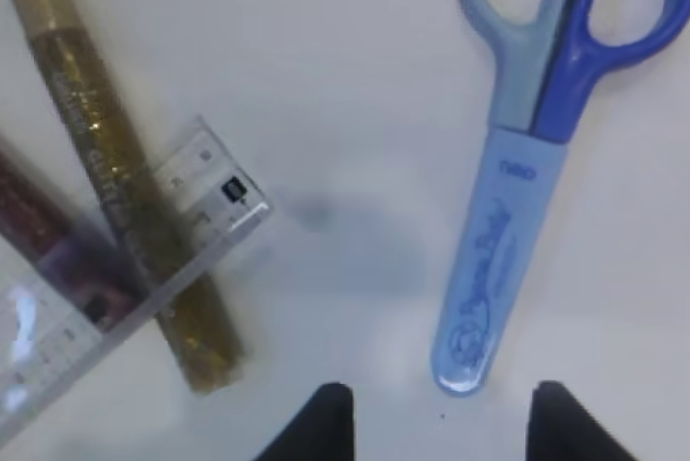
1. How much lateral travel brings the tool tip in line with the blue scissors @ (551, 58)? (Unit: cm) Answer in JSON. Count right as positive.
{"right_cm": 2.6}
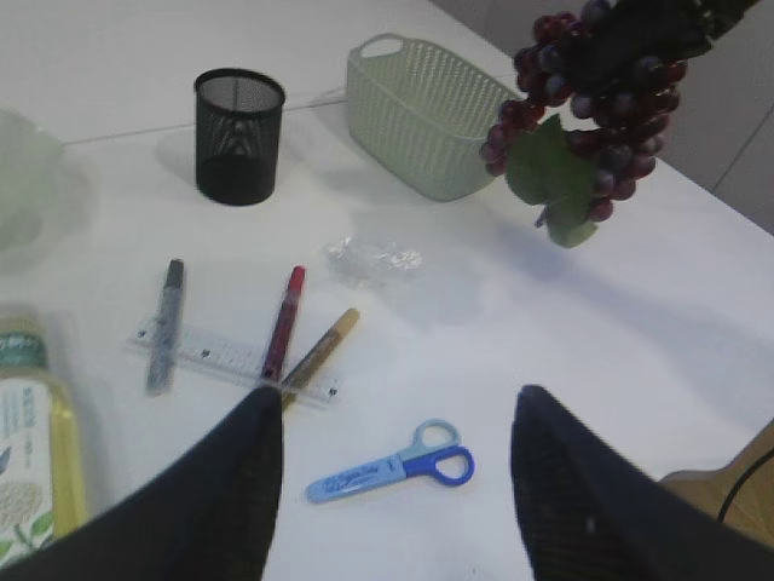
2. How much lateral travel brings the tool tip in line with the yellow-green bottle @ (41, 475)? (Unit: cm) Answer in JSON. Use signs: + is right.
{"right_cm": -18.5}
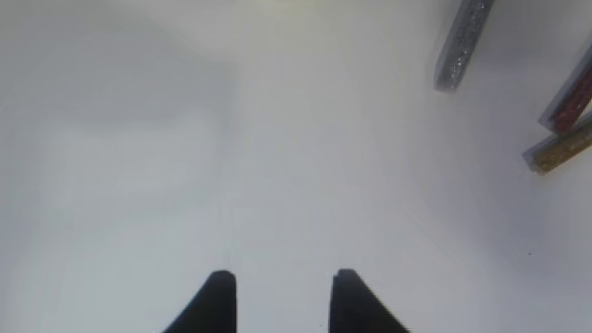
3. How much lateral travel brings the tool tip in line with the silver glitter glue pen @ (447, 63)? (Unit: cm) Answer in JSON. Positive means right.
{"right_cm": 11.2}
